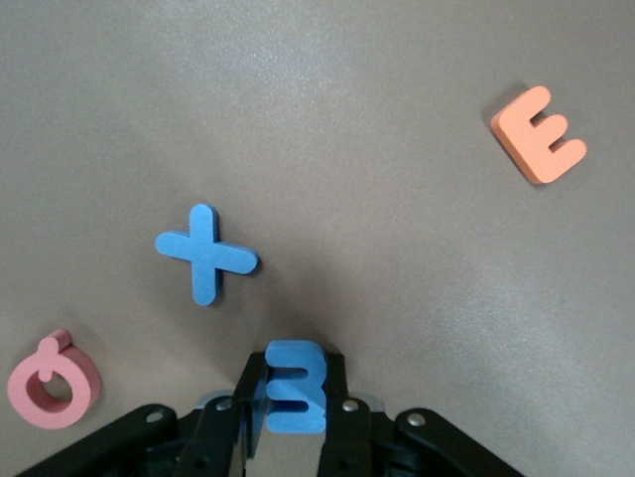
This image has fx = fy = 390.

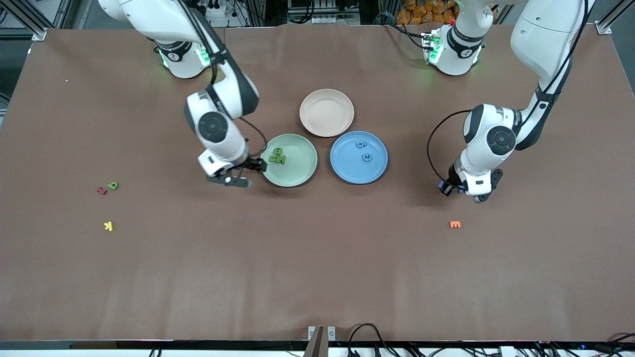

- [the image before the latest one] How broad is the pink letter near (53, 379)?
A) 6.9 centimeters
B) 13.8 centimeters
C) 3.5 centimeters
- C)
